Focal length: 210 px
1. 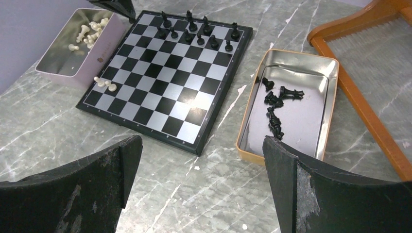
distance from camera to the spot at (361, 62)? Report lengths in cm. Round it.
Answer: 38 cm
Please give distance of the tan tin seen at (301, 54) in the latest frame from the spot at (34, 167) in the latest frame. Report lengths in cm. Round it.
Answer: 53 cm
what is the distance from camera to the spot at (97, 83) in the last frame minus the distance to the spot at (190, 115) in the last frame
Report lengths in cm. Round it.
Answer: 7 cm
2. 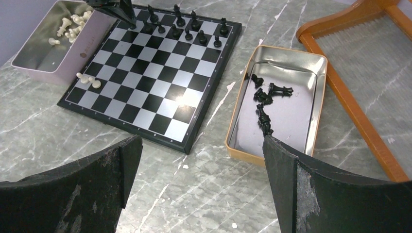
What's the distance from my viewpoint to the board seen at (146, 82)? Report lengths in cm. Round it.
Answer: 40 cm
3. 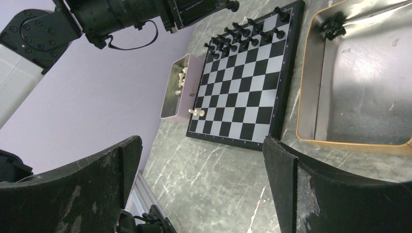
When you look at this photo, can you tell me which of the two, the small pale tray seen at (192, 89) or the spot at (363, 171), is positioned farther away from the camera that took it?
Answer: the small pale tray seen at (192, 89)
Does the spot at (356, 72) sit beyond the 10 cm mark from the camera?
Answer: yep
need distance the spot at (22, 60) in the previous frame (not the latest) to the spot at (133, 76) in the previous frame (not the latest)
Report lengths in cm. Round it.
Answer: 25 cm
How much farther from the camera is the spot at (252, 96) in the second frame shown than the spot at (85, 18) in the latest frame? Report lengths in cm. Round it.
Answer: 10 cm
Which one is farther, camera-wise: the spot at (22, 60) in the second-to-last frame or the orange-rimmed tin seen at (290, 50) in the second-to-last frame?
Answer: the spot at (22, 60) in the second-to-last frame
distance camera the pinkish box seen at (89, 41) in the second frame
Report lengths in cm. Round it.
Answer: 45 cm
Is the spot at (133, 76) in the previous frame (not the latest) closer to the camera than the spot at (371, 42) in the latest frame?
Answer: nope
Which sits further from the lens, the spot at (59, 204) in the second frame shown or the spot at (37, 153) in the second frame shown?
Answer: the spot at (37, 153) in the second frame shown
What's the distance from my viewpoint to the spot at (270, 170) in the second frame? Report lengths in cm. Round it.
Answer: 13 cm
